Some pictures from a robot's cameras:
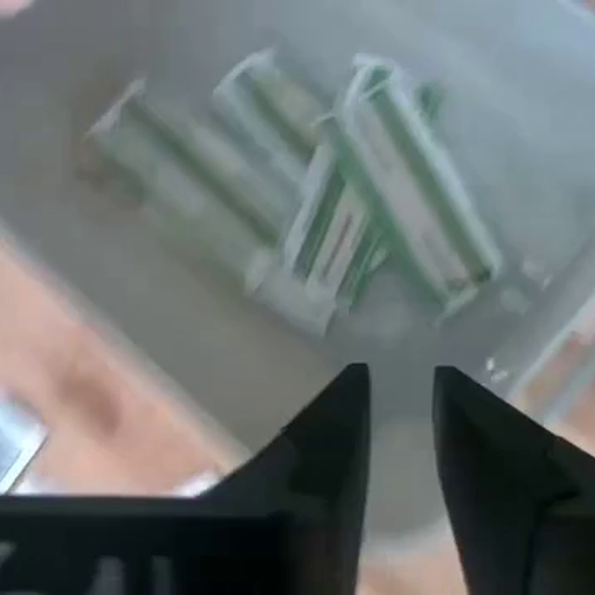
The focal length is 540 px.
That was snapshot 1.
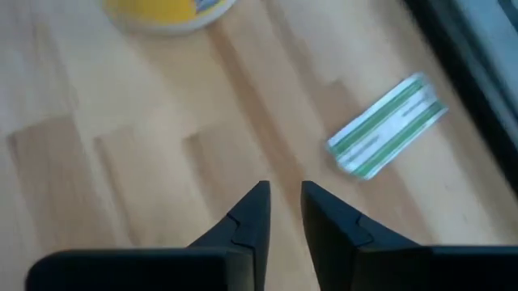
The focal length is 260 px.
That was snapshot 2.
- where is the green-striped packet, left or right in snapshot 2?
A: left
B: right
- B
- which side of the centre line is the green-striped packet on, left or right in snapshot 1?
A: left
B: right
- B
